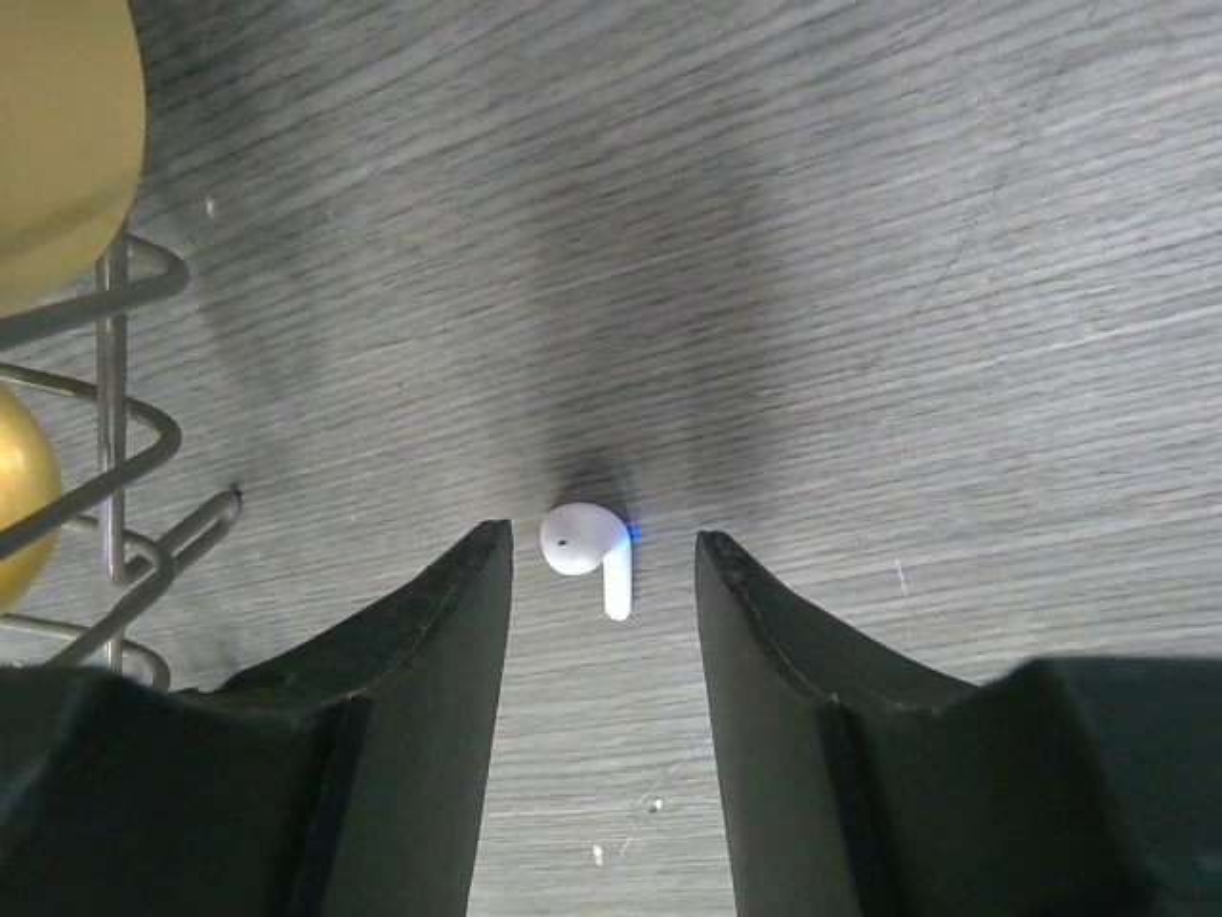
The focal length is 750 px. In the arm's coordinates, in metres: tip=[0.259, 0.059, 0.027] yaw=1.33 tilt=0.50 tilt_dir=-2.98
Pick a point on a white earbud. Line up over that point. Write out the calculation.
White earbud: at (583, 535)
Where the gripper would land: (606, 532)
Gap right in the picture ≈ -0.004 m
Gap up in the picture ≈ 0.000 m
Picture right, in the arm's axes = (cos(yaw), sin(yaw)) = (cos(1.33), sin(1.33)) = (0.238, 0.971)
Picture up, in the arm's axes = (-sin(yaw), cos(yaw)) = (-0.971, 0.238)
Move = gap right · picture right + gap up · picture up = -0.004 · (0.238, 0.971) + 0.000 · (-0.971, 0.238) = (-0.001, -0.004) m
New position = tip + move = (0.259, 0.059) + (-0.001, -0.004) = (0.258, 0.055) m
Distance to move = √((-0.001)² + (-0.004)²) = 0.004 m
Already lined up (within 0.02 m)? 0.004 < 0.02, so yes
